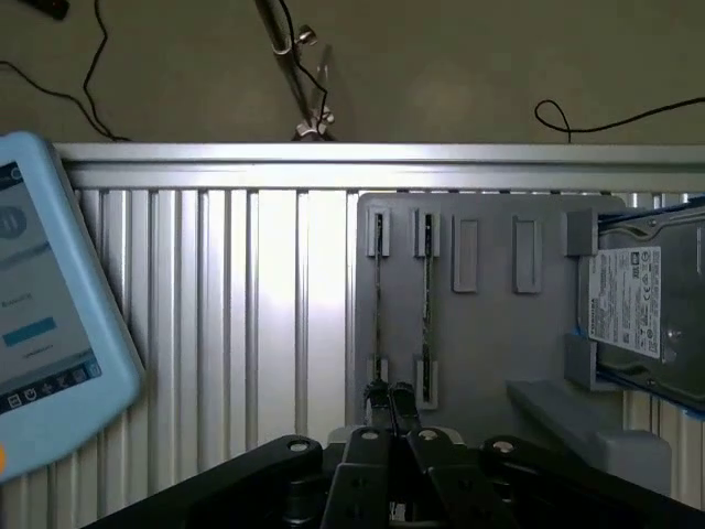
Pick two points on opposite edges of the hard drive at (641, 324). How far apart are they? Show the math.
True size ≈ 10.3 cm
Edge pixels: (641, 213), (641, 388)
Apparent size = 388 - 213 = 175 px
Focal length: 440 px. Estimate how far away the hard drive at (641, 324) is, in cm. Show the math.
Depth = focal length × true size / apparent size = 440 × 10.3 / 175 = 25.9 cm
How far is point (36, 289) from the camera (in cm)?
30.6
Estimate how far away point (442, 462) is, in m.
0.094
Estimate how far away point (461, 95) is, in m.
1.183
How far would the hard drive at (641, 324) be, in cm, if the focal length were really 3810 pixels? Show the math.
Depth = focal length × true size / apparent size = 3810 × 10.3 / 175 = 224.2 cm
